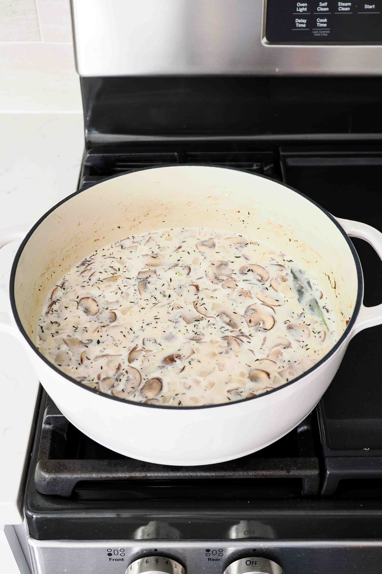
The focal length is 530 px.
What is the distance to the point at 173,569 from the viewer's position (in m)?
0.66

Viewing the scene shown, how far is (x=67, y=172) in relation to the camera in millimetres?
1076

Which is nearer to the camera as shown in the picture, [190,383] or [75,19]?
[190,383]

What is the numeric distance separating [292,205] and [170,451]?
1.36 feet

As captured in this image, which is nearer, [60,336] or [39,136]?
[60,336]

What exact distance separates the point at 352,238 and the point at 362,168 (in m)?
0.20

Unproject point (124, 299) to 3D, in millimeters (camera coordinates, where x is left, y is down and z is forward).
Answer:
(99, 18, 787)

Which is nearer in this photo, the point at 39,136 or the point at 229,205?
the point at 229,205

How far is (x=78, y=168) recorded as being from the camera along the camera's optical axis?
3.55 ft

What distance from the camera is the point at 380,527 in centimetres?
63

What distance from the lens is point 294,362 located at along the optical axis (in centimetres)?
70

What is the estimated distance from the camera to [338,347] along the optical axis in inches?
20.6

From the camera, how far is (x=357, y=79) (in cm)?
102

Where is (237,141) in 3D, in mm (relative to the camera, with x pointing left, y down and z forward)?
(-98, -306, 1104)

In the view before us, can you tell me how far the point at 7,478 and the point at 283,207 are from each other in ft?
1.75

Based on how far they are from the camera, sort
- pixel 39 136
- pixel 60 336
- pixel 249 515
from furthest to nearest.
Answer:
pixel 39 136, pixel 60 336, pixel 249 515

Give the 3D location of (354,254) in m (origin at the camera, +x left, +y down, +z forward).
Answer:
(-0.19, -0.04, 0.63)

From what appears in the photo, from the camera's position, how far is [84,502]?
0.63 m

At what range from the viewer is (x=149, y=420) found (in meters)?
0.49

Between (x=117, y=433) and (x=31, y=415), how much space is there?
22cm

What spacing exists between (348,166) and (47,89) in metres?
0.68

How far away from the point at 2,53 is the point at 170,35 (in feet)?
1.34

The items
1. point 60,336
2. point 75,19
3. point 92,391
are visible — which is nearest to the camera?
point 92,391
